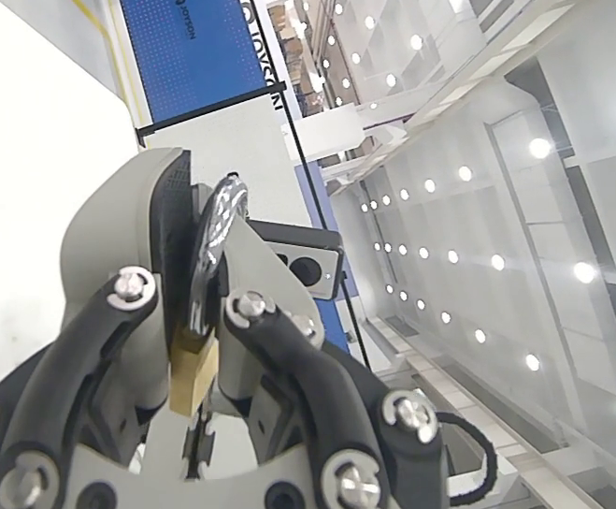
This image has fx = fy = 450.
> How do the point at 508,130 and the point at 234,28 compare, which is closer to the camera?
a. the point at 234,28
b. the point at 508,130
a
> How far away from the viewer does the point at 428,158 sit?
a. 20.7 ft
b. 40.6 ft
a
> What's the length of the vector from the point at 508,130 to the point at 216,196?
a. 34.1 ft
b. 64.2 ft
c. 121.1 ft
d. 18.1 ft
d
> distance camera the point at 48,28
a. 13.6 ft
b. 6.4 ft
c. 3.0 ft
b
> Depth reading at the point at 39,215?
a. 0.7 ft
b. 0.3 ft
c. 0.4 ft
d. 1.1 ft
d
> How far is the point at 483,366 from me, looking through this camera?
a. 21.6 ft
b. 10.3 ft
a
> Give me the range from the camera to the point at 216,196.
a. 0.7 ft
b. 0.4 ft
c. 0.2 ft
b
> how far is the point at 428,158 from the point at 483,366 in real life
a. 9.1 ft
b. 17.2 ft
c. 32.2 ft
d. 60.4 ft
a
